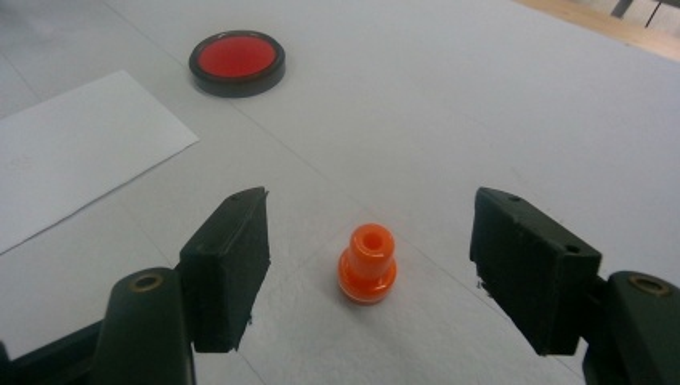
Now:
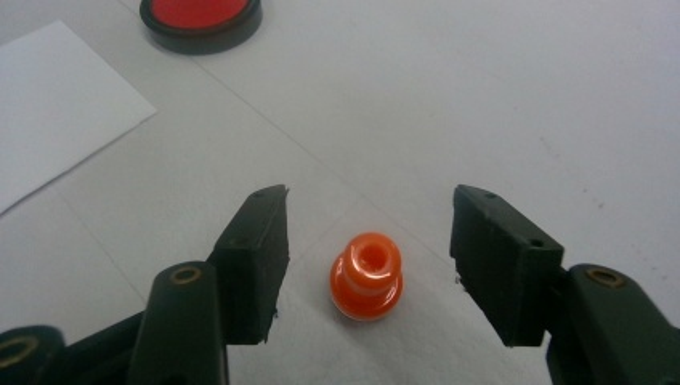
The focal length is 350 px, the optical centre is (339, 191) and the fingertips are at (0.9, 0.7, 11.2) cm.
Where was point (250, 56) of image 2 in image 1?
[276, 100]
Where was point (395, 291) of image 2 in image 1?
[390, 276]
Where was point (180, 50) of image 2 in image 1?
[219, 94]
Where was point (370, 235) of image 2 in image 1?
[370, 226]
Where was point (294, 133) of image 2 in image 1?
[309, 159]
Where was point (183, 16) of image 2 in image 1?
[223, 68]
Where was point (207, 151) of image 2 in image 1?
[239, 171]
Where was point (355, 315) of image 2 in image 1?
[358, 295]
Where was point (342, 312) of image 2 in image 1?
[348, 294]
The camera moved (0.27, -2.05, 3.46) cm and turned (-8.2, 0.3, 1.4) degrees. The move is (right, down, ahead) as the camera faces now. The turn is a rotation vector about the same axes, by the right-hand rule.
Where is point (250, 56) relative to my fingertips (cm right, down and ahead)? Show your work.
Same point in image 1: (276, 100)
Lens distortion: small
Without the rotation = (276, 100) rotated by (8.2, -0.3, -1.4) degrees = (268, 46)
Parallax in x = 268 − 250 = 18 px
Pixels from centre = 268 − 339 = -71 px
Depth = (focal length × move right − pixels from centre × move ahead) ÷ parallax = (350 × 0.27 − (-71) × 3.46) ÷ 18 = (94.5 − (-245.66)) ÷ 18 = 340.16 ÷ 18 = 18.9 cm
Right of the camera = (x − centre x) × depth ÷ focal length = (250 − 339) × 18.9 ÷ 350 = -4.8 cm
Down from the camera = (y − centre y) × depth ÷ focal length = (56 − 191) × 18.9 ÷ 350 = -7.3 cm
Offset = (right, down, depth) − fingertips = (-4.8, -7.3, 18.9) − (0.9, 0.7, 11.2) = (-5.7, -8.0, 7.7) cm
Between the fingers? no
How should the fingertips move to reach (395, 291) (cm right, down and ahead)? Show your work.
Same point in image 1: (390, 276)
Lens distortion: small
Without the rotation = (390, 276) rotated by (8.2, -0.3, -1.4) degrees = (388, 223)
Parallax in y = 223 − 291 = -68 px
Pixels from centre = 223 − 191 = 32 px
Depth = (focal length × move down − pixels from centre × move ahead) ÷ parallax = (350 × (-2.05) − 32 × 3.46) ÷ (-68) = (-717.5 − 110.72) ÷ (-68) = -828.22 ÷ (-68) = 12.2 cm
Right of the camera = (x − centre x) × depth ÷ focal length = (395 − 339) × 12.2 ÷ 350 = 2.0 cm
Down from the camera = (y − centre y) × depth ÷ focal length = (291 − 191) × 12.2 ÷ 350 = 3.5 cm
Offset = (right, down, depth) − fingertips = (2.0, 3.5, 12.2) − (0.9, 0.7, 11.2) = (1.1, 2.8, 1.0) cm
Between the fingers? no
